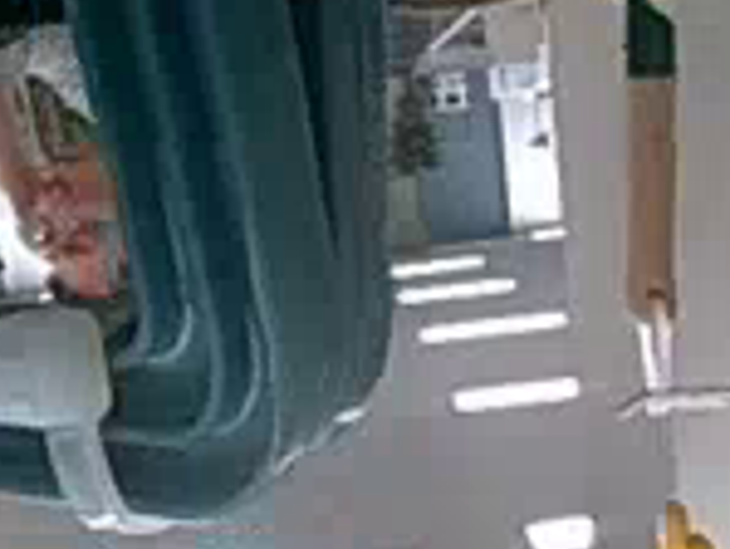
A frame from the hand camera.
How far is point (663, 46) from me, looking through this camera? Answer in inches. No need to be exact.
About 15 in
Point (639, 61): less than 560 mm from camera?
Yes
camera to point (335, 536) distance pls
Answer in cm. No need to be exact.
About 354 cm
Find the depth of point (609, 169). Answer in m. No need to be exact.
About 2.29 m
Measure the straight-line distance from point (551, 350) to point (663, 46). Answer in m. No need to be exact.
About 4.05 m
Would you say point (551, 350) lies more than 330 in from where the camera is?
No
